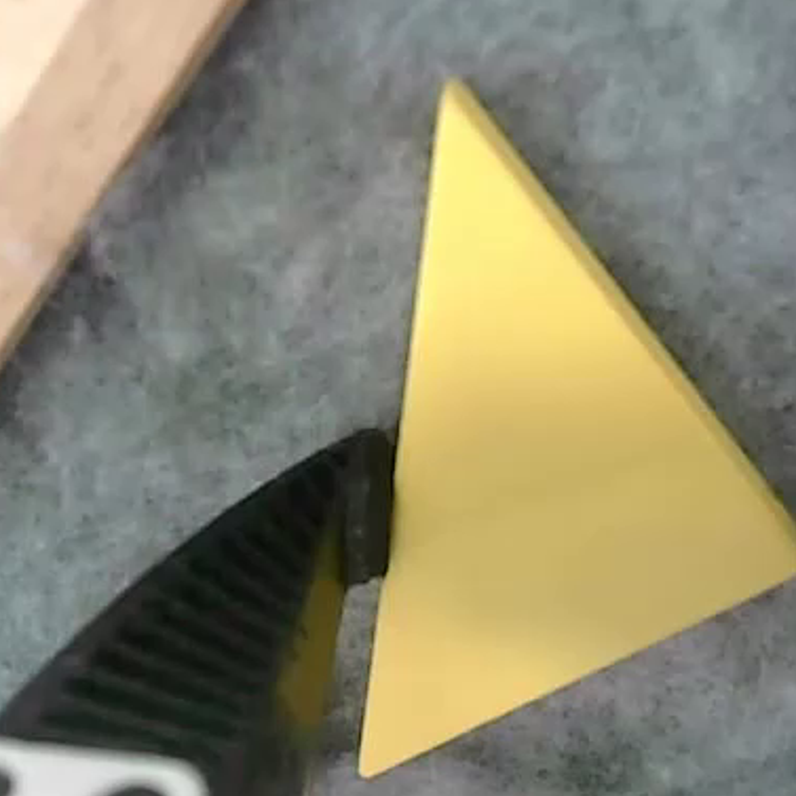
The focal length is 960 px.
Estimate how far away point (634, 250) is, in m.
0.112
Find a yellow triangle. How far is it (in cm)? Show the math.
Pixel: (583, 512)
Edge pixels: (402, 427), (756, 471)
Size in pixels = √((756 − 402)² + (471 − 427)²) = 357 px
True size ≈ 4.2 cm
Distance from the camera = focal length × true size / size in pixels = 960 × 4.2 / 357 = 11.3 cm
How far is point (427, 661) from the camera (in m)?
0.126
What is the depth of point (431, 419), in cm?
11.2
